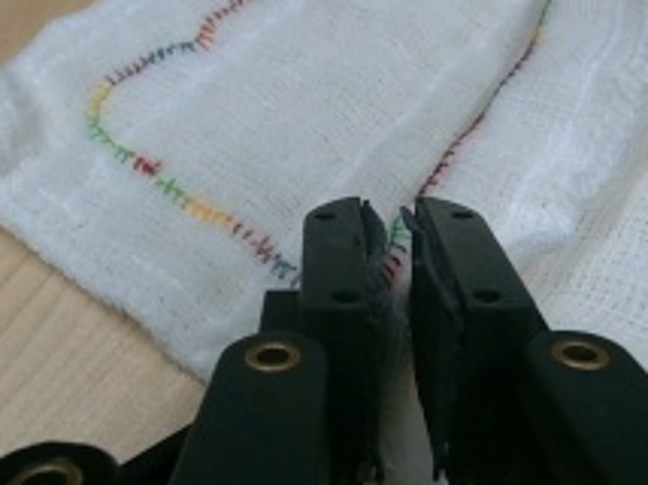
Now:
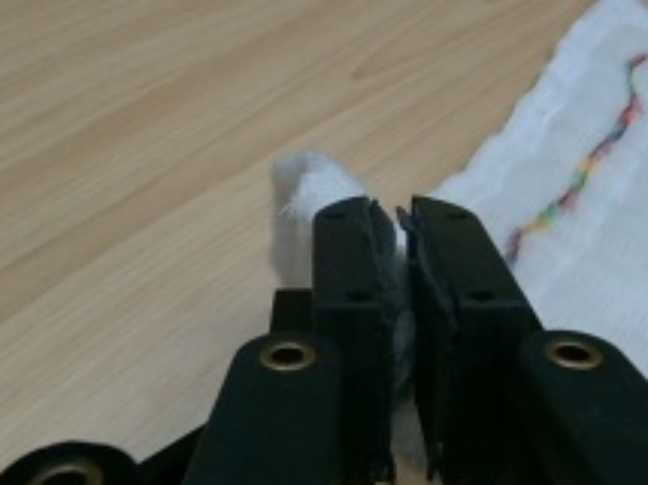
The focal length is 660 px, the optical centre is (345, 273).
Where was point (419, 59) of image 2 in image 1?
out of view
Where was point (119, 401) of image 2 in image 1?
out of view
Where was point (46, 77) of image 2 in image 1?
out of view
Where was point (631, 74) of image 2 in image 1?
out of view
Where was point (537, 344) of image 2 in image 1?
on the gripper
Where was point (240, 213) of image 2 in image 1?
out of view
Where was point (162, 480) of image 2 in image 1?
on the gripper
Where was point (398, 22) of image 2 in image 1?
out of view
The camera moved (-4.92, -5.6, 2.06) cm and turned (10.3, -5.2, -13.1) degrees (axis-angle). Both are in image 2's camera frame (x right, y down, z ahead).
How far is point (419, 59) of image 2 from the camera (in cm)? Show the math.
Same point in image 1: out of view, so can't triangulate
Depth: about 23.8 cm
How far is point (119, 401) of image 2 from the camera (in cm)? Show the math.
Same point in image 1: out of view, so can't triangulate
Depth: about 15.3 cm
